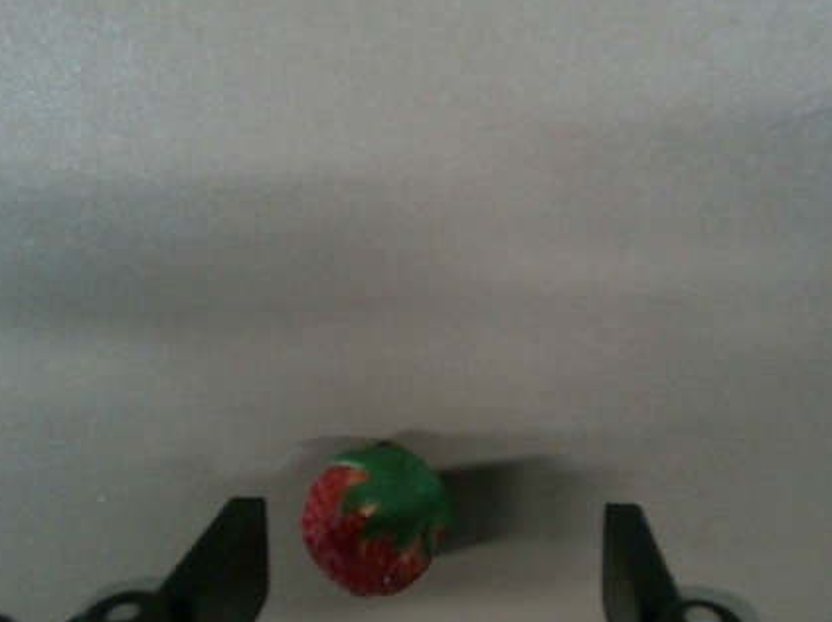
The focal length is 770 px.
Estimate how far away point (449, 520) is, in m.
0.172
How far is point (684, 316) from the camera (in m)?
0.172
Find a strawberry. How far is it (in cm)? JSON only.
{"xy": [378, 516], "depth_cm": 15.9}
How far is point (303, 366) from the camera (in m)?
0.175
